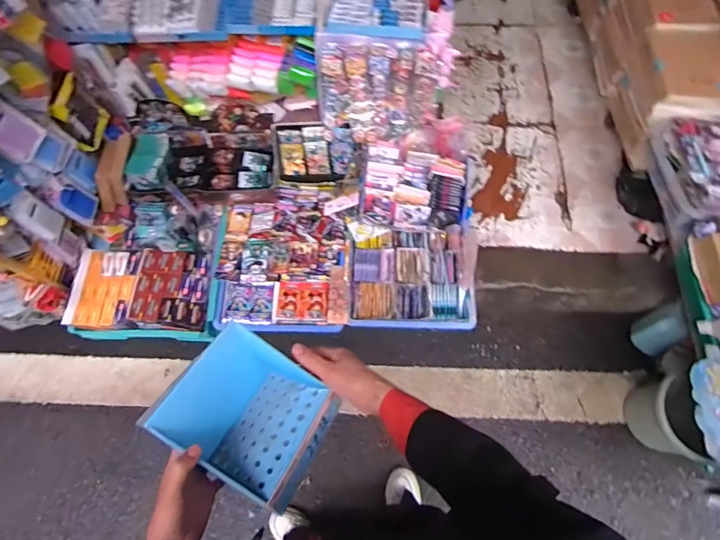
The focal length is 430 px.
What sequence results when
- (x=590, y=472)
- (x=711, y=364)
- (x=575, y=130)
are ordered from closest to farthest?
(x=711, y=364) → (x=590, y=472) → (x=575, y=130)

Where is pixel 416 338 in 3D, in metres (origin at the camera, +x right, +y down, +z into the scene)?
(0.188, 0.226, 1.407)

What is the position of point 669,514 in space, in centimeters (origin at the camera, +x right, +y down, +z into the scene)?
(90.7, 71.6, 124.6)

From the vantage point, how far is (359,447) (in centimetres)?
133.4

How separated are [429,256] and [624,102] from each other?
2.726 ft

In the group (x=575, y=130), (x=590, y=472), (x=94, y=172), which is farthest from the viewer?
(x=575, y=130)

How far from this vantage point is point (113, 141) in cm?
123.9

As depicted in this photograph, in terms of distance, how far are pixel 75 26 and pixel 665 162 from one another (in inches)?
64.49

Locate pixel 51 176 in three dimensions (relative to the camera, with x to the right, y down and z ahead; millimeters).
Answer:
(-744, -225, 1025)

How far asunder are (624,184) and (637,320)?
44.9 cm

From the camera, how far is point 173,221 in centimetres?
124.3

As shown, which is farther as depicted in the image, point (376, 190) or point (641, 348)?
point (641, 348)

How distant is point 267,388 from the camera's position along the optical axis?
1.931 feet

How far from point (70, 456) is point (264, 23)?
1390mm

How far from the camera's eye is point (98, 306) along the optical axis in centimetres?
118.8

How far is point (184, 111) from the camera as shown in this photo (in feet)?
4.125

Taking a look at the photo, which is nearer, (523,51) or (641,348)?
(641,348)

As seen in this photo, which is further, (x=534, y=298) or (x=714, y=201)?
(x=534, y=298)

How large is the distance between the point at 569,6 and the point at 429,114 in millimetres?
1090

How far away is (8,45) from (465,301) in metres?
1.202

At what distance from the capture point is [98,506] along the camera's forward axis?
1.280 metres

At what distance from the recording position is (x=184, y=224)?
1.237 metres

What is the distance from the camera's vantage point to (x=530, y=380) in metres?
1.390
